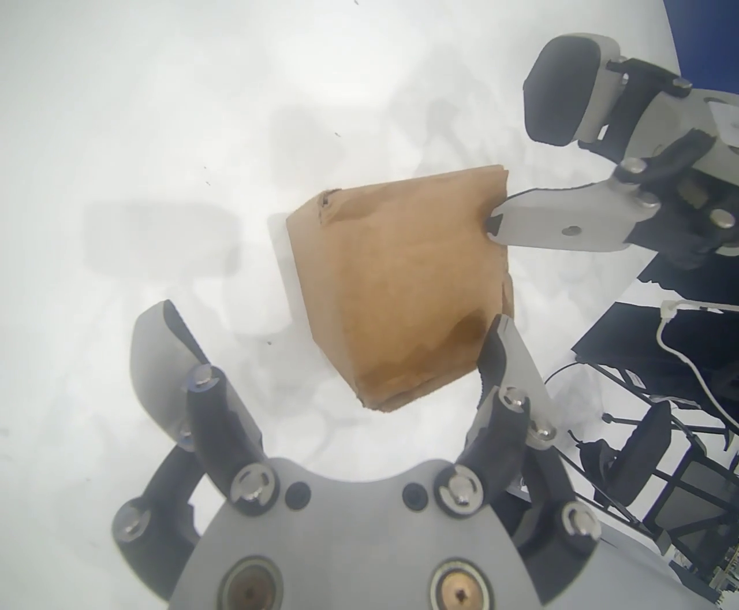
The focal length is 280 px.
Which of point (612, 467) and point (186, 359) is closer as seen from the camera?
point (186, 359)

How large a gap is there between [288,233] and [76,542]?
229 millimetres

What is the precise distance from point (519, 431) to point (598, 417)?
2.30m

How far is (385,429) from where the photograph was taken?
21.3 cm

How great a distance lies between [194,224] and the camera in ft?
0.47

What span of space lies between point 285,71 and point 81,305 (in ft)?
0.54

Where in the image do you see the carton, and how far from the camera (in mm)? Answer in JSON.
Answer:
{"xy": [398, 289], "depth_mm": 100}

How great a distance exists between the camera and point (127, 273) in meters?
0.14

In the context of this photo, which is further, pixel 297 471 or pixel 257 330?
pixel 257 330

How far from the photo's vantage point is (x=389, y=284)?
0.10 m

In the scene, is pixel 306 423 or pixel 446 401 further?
pixel 446 401

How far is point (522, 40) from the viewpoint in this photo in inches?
7.62

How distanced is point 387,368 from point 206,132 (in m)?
0.15

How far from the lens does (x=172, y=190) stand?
5.41 inches

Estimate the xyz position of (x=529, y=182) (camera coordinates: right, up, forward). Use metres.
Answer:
(0.138, 0.100, 0.219)

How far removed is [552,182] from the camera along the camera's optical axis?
22.8 centimetres

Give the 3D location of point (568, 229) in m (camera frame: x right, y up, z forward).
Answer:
(0.076, 0.027, 0.097)

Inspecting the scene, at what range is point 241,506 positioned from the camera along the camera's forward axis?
2.12 inches
